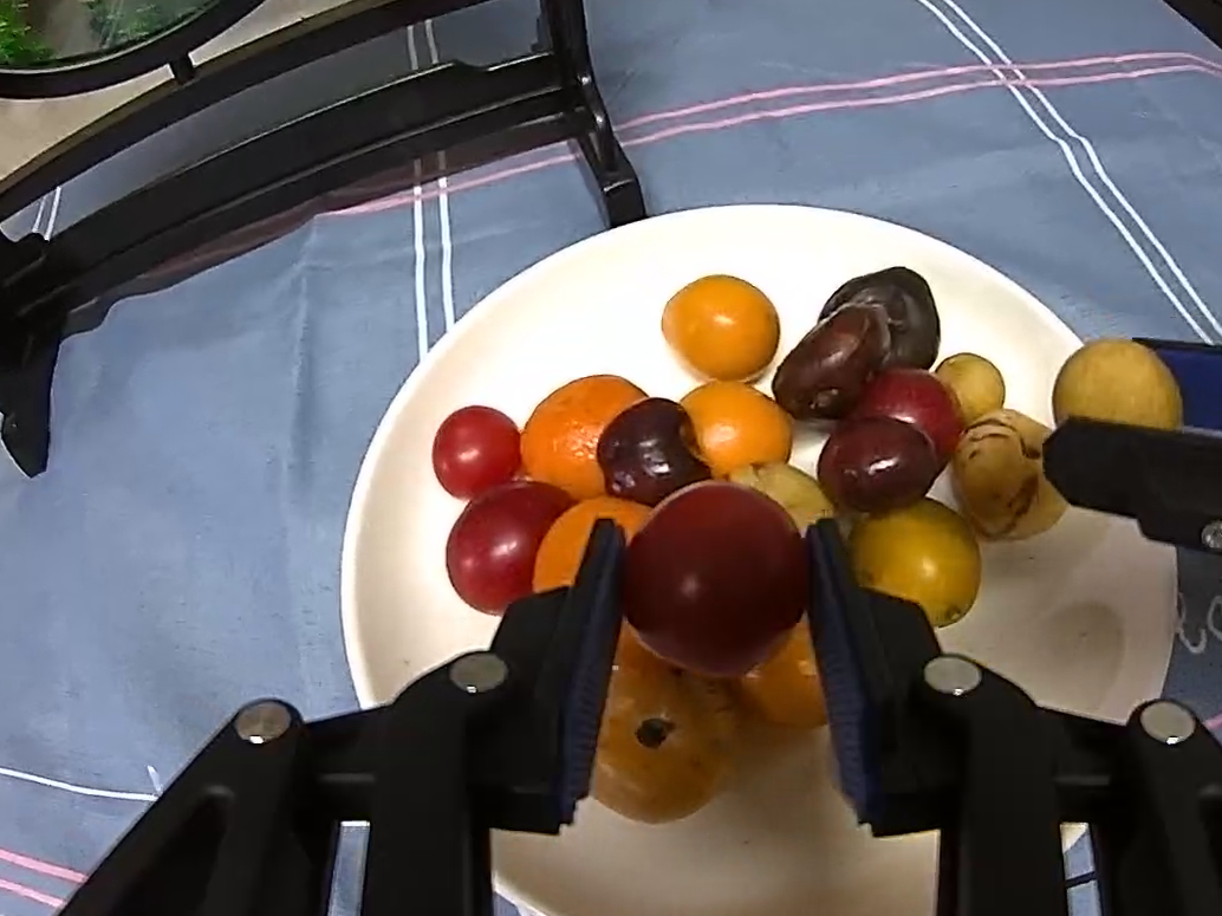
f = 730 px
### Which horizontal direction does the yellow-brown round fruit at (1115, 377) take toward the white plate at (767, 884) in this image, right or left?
left

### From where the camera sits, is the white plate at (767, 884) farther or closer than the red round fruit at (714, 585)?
farther

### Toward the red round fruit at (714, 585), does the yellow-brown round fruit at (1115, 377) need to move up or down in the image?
down

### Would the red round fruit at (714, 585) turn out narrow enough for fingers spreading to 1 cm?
no

